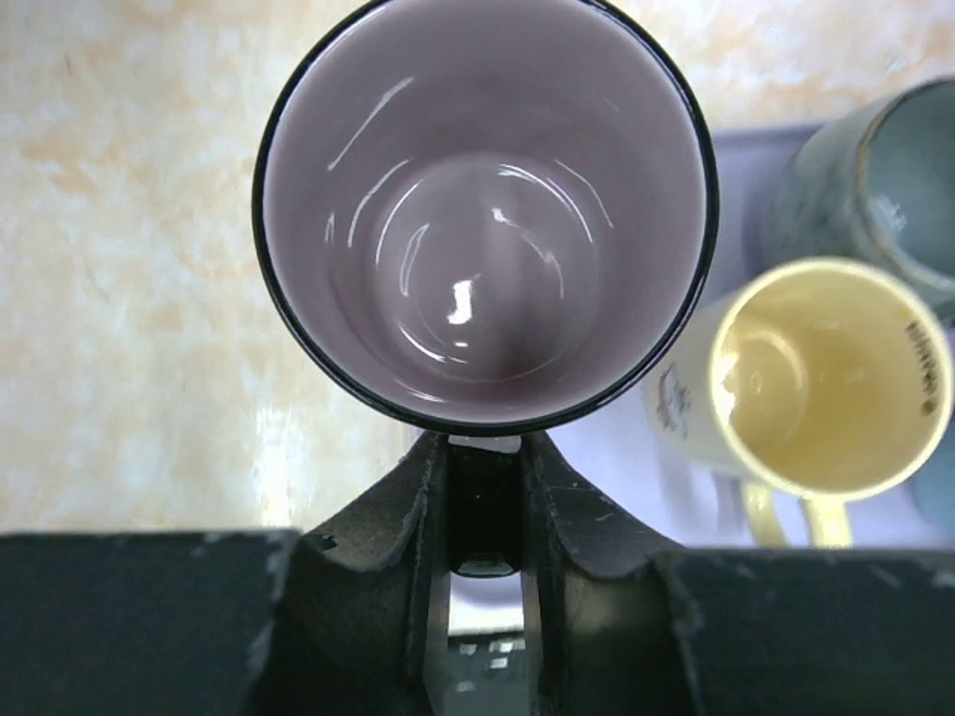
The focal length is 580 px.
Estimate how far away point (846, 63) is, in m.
0.298
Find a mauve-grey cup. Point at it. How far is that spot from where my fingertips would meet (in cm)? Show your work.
Where the fingertips would meet: at (488, 434), depth ≈ 14.9 cm
Mauve-grey cup: at (485, 202), depth ≈ 13.8 cm
Ahead = object depth - fingertip depth = 13.8 - 14.9 = -1.1 cm
Right of the fingertips ≈ -0.1 cm
Down from the fingertips ≈ -5.6 cm
Total distance = √(ahead² + right² + down²) = √((-1.1)² + (-0.1)² + (-5.6)²) = 5.7 cm
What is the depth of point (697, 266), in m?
0.099
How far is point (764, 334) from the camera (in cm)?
27.2
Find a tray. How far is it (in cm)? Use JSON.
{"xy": [688, 503], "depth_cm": 28.0}
